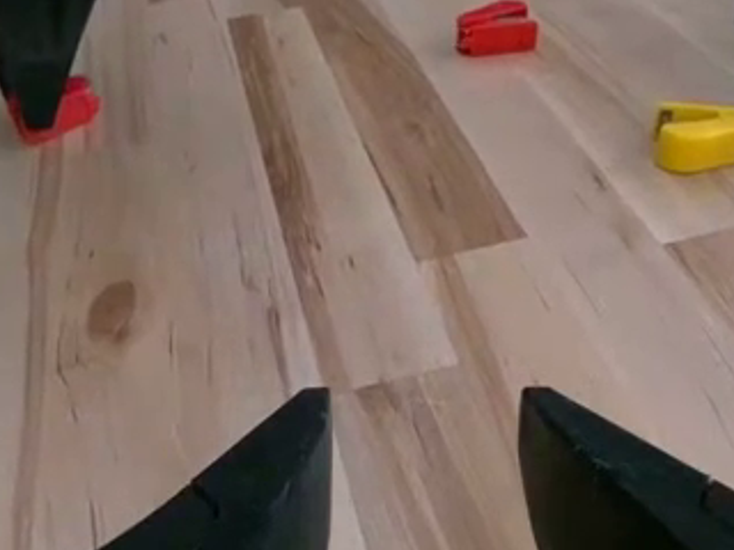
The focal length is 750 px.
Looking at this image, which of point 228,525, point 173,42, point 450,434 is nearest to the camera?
point 228,525

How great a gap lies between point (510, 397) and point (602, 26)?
0.825 feet

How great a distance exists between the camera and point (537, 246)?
10.85 inches

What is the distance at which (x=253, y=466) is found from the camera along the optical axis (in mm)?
79

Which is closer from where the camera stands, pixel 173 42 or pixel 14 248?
pixel 14 248

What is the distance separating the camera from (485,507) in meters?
0.20

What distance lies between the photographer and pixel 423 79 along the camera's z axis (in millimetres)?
368

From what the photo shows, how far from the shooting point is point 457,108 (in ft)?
1.14

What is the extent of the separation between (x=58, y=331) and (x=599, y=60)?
0.28 metres

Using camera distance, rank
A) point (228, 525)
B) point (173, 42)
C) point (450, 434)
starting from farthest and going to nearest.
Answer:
point (173, 42)
point (450, 434)
point (228, 525)

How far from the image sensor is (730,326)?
0.791 ft

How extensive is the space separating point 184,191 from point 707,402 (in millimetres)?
215

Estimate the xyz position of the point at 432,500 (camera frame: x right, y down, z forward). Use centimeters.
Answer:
(1.8, 6.2, 20.4)

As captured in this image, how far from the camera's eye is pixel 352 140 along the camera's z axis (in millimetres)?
334

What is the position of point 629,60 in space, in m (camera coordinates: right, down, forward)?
(0.130, -0.106, 0.368)

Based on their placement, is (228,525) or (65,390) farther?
(65,390)

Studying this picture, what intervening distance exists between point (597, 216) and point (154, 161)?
19.1 centimetres

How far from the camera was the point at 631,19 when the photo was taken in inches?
15.71

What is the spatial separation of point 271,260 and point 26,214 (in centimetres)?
11.3

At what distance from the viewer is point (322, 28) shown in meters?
0.41

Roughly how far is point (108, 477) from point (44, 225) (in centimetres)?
13.2

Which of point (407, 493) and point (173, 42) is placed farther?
point (173, 42)

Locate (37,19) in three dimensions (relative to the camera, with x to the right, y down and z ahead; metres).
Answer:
(-0.137, -0.106, 0.310)
